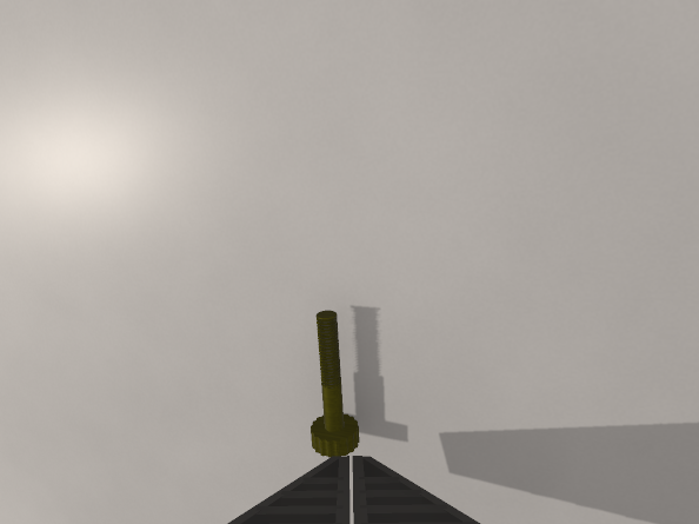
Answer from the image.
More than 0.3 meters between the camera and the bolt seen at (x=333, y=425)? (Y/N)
N
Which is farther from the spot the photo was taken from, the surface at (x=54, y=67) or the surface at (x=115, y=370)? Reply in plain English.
For the surface at (x=54, y=67) versus the surface at (x=115, y=370), the deeper object is the surface at (x=115, y=370).
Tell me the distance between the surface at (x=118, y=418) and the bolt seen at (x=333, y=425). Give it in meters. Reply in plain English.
The distance from the surface at (x=118, y=418) to the bolt seen at (x=333, y=425) is 0.081 meters.
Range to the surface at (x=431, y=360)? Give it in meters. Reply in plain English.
The surface at (x=431, y=360) appears at a camera distance of 0.120 meters.
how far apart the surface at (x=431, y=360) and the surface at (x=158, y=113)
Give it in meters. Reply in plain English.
The vector from the surface at (x=431, y=360) to the surface at (x=158, y=113) has a length of 0.089 meters.
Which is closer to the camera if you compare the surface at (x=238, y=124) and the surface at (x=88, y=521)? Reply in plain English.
Looking at the surface at (x=238, y=124) and the surface at (x=88, y=521), the camera sits closer to the surface at (x=238, y=124).
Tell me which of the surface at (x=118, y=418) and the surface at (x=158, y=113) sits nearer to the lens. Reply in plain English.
From the camera's viewpoint, the closer of the surface at (x=118, y=418) and the surface at (x=158, y=113) is the surface at (x=158, y=113).
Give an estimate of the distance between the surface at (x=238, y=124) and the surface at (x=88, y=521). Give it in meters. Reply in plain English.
Going straight from the surface at (x=238, y=124) to the surface at (x=88, y=521) covers 0.160 meters.
